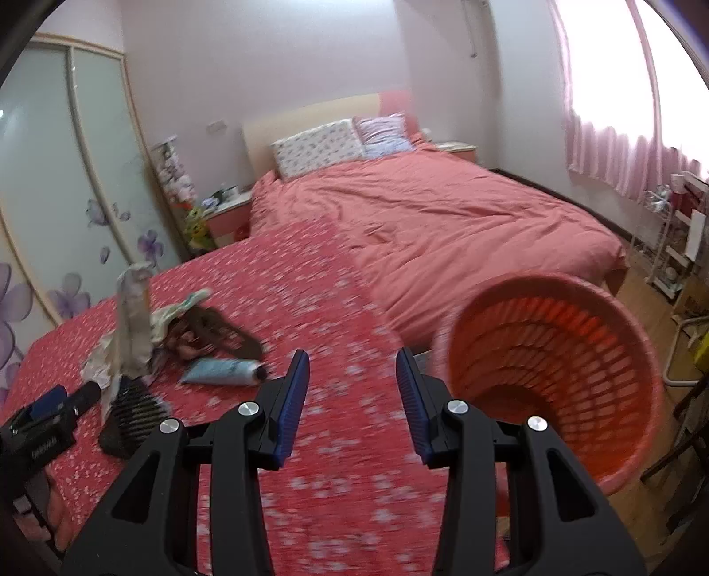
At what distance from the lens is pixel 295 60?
5.295 ft

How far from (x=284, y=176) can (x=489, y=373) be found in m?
1.90

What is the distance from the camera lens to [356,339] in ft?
0.86

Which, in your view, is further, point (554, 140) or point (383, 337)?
point (554, 140)

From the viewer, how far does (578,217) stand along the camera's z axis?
2.696 feet

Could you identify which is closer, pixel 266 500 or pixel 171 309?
pixel 266 500

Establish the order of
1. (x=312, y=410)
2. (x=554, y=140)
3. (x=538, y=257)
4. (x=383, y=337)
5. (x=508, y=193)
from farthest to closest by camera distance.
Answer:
(x=554, y=140) > (x=508, y=193) > (x=538, y=257) > (x=383, y=337) > (x=312, y=410)

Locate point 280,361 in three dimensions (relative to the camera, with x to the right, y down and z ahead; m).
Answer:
(-0.073, 0.071, 0.257)

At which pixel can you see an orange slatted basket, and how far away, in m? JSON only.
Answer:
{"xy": [554, 377], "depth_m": 0.329}

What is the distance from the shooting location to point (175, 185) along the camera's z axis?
68.35 inches

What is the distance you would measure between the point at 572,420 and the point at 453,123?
2.79 meters

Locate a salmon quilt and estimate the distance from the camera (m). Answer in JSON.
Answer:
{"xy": [443, 222], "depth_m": 0.967}

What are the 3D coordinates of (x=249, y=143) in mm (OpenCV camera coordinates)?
(-837, -1160, 1857)

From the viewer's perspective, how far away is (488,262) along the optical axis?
71.6 cm

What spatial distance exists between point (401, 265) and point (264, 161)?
1.74 meters

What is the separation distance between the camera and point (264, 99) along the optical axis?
1.75m

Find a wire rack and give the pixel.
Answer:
(665, 248)

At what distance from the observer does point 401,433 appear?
0.18m

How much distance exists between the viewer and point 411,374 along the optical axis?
0.10 m

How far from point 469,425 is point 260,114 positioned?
2406mm
